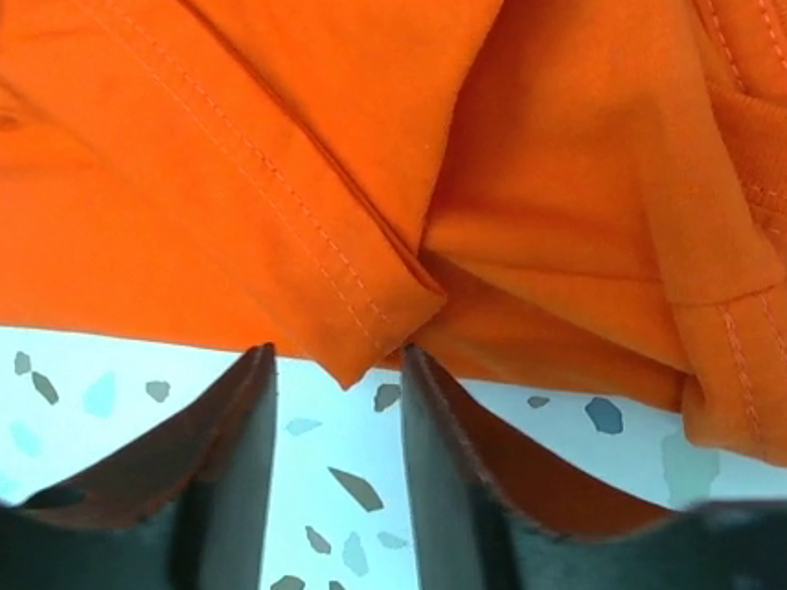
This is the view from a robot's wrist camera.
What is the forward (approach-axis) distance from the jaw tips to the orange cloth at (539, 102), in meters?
0.047

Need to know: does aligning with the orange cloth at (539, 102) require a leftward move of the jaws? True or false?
False.

